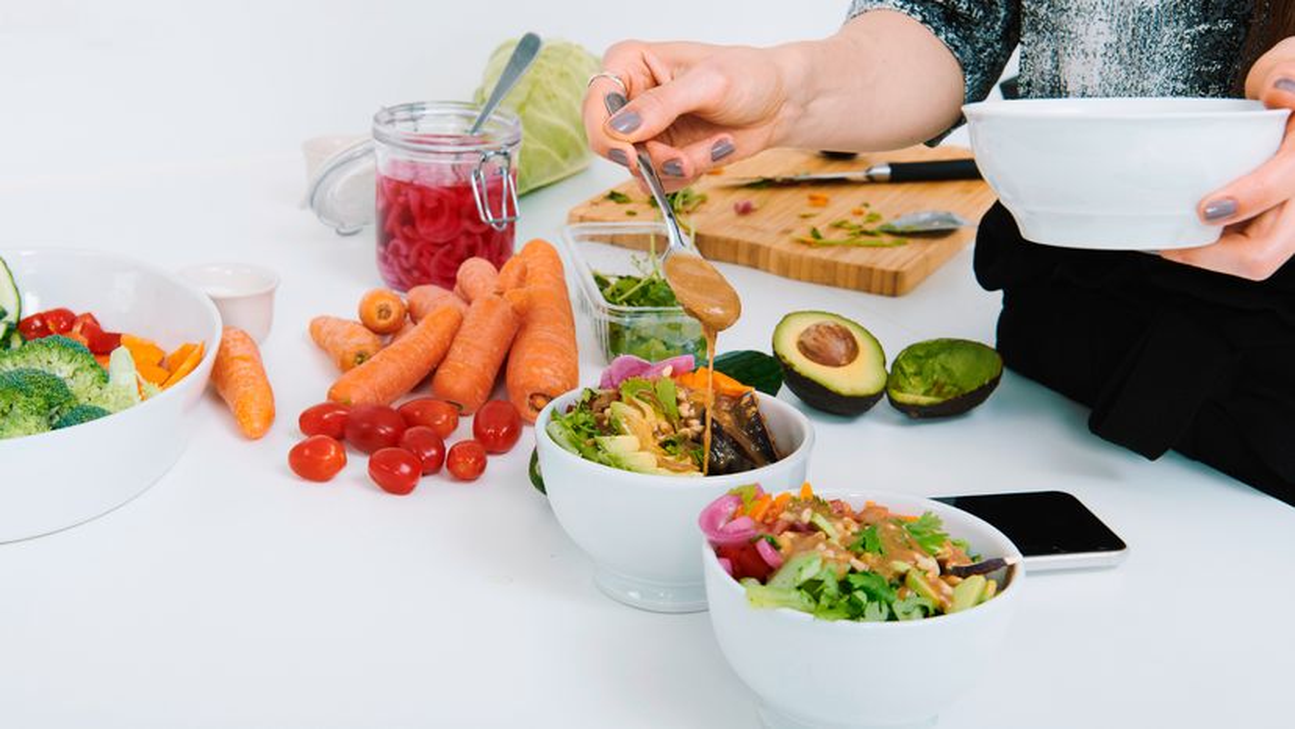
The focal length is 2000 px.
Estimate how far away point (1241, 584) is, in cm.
100.5
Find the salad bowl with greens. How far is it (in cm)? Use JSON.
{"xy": [651, 484], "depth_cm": 91.0}
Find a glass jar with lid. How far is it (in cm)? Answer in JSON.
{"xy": [427, 190], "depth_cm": 134.9}
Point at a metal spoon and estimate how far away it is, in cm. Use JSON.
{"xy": [701, 272], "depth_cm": 105.5}
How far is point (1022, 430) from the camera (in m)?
1.165
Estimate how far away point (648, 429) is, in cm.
96.0
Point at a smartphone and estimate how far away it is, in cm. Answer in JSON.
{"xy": [1047, 529], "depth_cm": 100.7}
